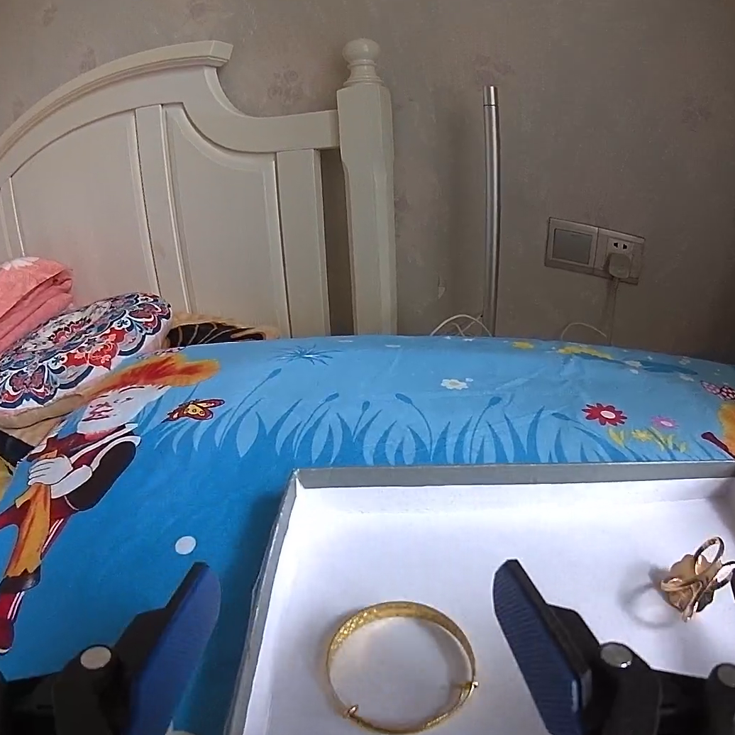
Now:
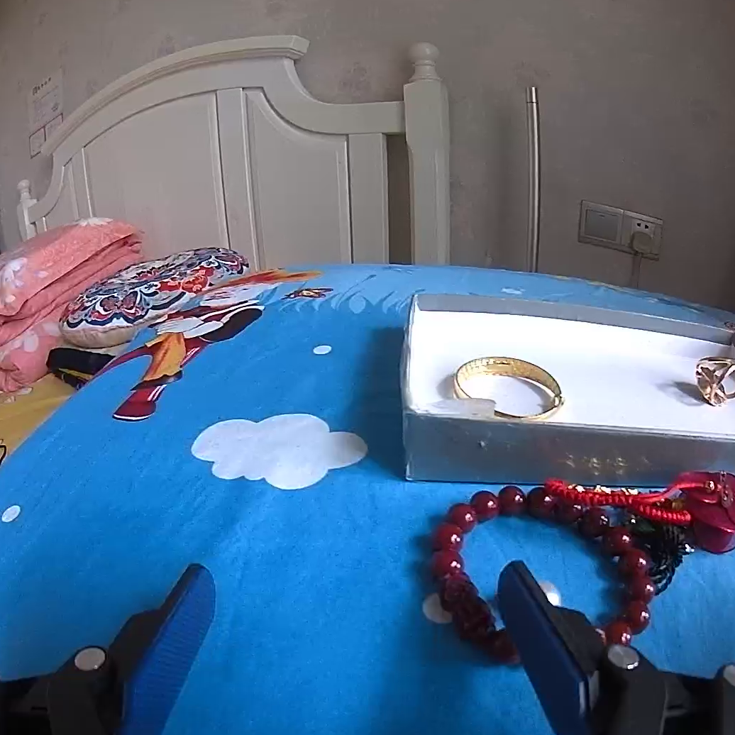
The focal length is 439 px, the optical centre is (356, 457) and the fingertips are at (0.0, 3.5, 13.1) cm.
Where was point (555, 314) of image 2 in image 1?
[488, 479]
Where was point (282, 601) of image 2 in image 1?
out of view
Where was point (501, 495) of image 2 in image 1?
out of view
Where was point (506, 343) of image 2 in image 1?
[413, 547]
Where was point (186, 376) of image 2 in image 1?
[43, 579]
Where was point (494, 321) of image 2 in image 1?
[404, 498]
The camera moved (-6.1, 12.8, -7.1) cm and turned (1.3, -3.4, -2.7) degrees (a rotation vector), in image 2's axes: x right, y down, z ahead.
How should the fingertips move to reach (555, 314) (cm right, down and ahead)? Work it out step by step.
In image 1: (488, 479)
Lens distortion: too large to triangulate
Depth ≈ 29.1 cm
Right of the camera ≈ 14.9 cm
Down from the camera ≈ -10.7 cm
Offset = (right, down, depth) − fingertips = (14.9, -10.7, 29.1) − (0.0, 3.5, 13.1) = (14.9, -14.2, 16.0) cm
Is that point where the fingertips would close? no
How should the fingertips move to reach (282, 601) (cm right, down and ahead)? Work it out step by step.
In image 1: out of view, so can't triangulate
Depth ≈ 14.1 cm
Right of the camera ≈ -2.5 cm
Down from the camera ≈ 4.9 cm
Offset = (right, down, depth) − fingertips = (-2.5, 4.9, 14.1) − (0.0, 3.5, 13.1) = (-2.5, 1.4, 1.0) cm
Is that point where the fingertips would close? maybe
